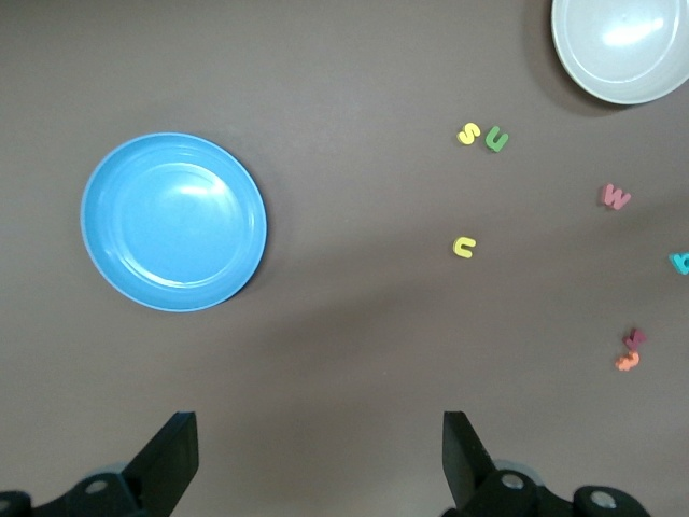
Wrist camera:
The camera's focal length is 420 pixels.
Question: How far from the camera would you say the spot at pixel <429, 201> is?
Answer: Its depth is about 501 millimetres.

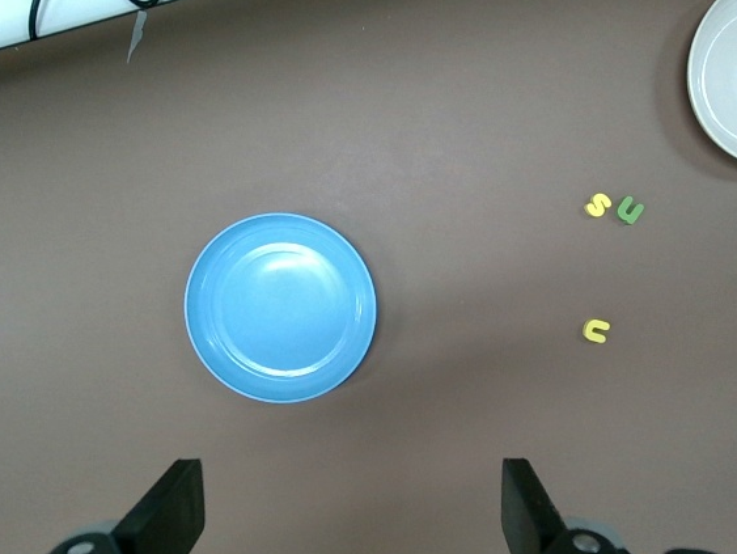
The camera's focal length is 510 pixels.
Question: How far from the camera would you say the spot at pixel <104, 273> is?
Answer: Its depth is about 555 millimetres.

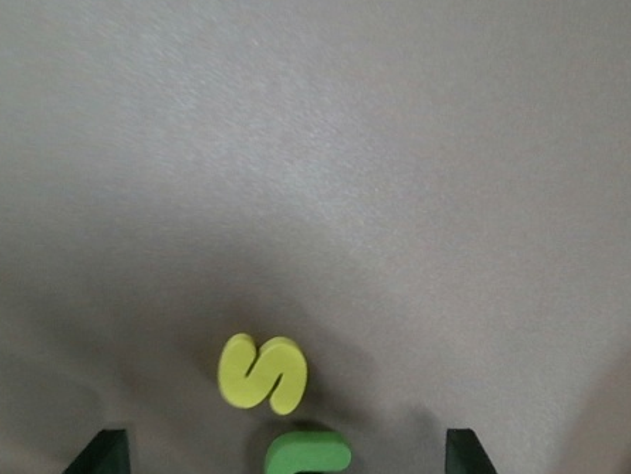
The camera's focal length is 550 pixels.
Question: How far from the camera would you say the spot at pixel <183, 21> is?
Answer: Its depth is about 153 millimetres.

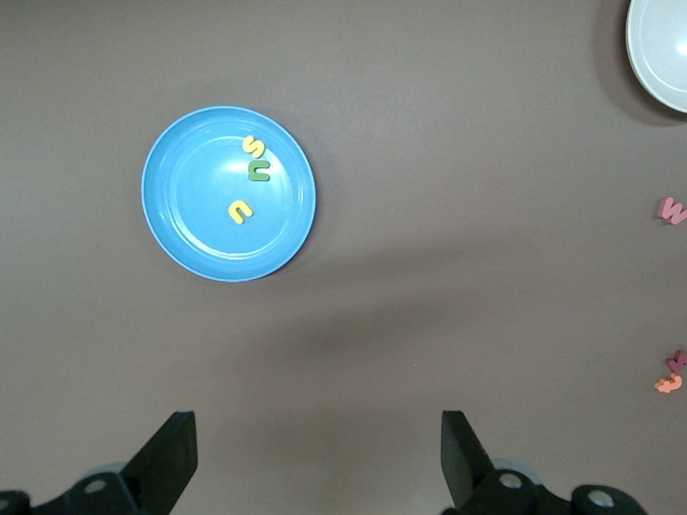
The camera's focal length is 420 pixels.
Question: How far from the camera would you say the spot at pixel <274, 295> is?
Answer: Its depth is about 517 millimetres.

